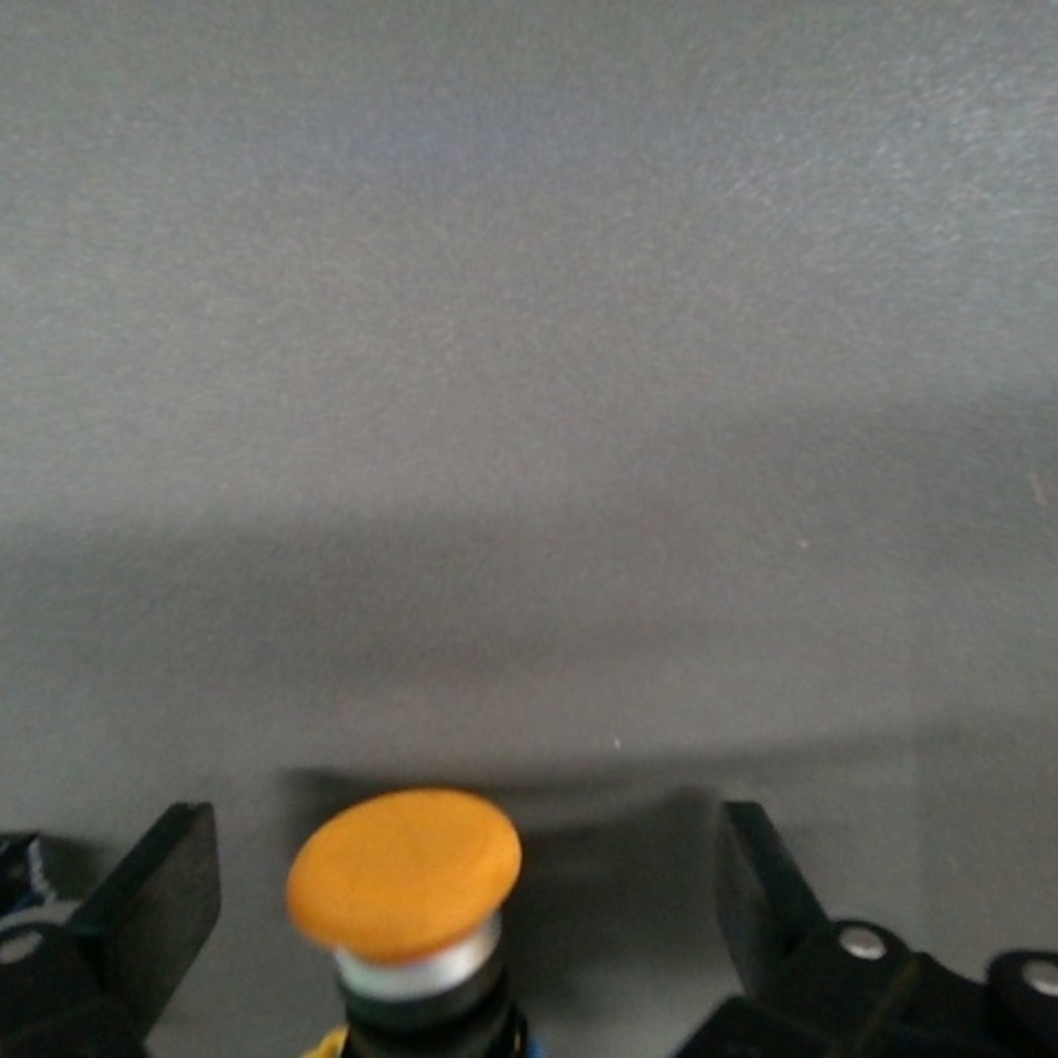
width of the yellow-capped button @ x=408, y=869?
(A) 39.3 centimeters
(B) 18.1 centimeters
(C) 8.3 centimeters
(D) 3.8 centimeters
D

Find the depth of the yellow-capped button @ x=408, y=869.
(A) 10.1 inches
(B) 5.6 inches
B

